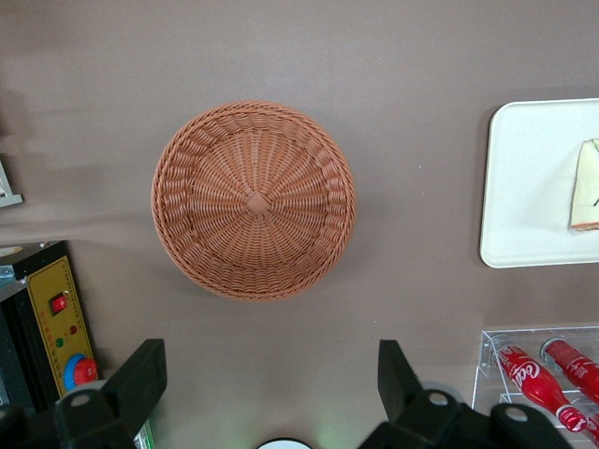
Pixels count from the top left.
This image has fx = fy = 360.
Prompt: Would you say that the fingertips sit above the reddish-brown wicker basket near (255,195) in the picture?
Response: No.

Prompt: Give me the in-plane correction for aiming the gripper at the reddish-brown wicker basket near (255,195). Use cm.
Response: 5.8 cm left and 3.7 cm up to line up with the reddish-brown wicker basket.

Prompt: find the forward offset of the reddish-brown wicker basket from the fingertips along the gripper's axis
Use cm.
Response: About 41.2 cm along the axis.

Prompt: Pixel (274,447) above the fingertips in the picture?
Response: No.

